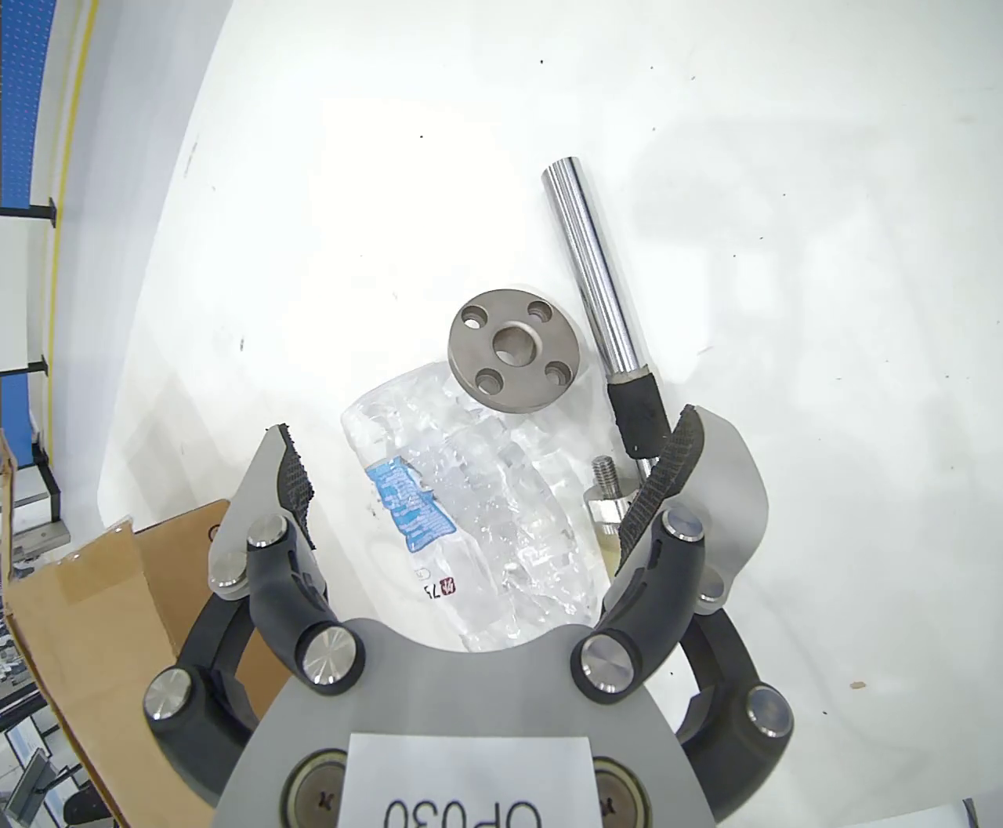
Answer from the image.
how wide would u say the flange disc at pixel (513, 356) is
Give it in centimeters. Around 5.6 cm, I'd say.
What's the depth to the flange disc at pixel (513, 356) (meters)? It's 0.158 m away.
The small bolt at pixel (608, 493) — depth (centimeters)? Somewhere near 16.0 cm.
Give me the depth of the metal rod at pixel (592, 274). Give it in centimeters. 14.6 cm, roughly.
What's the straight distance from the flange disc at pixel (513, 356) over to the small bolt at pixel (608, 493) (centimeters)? 7.2 cm or so.
